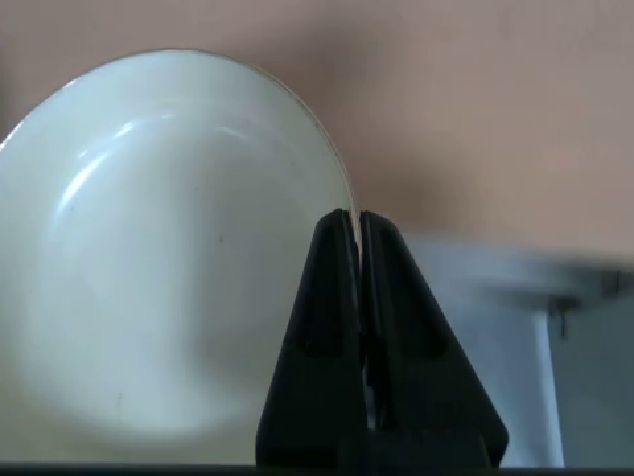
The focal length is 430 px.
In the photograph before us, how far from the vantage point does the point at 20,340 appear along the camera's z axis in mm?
157

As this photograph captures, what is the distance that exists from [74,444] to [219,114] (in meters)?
0.123

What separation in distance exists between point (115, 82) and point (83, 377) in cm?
10.6

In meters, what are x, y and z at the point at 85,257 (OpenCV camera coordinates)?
(-0.089, 0.007, 0.168)

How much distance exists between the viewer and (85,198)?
170mm

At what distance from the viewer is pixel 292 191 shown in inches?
5.88

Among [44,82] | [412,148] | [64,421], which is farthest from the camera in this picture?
[44,82]

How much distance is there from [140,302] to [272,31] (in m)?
0.176

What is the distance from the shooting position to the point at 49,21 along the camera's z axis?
1.037 feet

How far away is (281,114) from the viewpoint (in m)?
0.144

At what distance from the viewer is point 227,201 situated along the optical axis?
0.159 m

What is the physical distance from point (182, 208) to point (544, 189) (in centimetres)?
15.0

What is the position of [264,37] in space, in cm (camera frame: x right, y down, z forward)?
(-3.0, -11.7, 25.2)

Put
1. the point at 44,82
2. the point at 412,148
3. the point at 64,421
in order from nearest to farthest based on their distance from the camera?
the point at 64,421, the point at 412,148, the point at 44,82

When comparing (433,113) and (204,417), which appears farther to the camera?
(433,113)

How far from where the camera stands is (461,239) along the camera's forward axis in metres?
0.187

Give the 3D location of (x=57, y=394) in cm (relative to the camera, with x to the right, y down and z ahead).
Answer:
(-9.1, 5.5, 15.2)

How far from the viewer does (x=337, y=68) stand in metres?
0.231

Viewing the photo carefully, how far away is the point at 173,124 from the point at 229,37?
0.124m

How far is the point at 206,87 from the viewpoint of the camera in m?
0.152

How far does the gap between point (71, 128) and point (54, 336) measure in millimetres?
77

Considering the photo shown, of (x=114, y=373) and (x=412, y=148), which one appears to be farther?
(x=412, y=148)
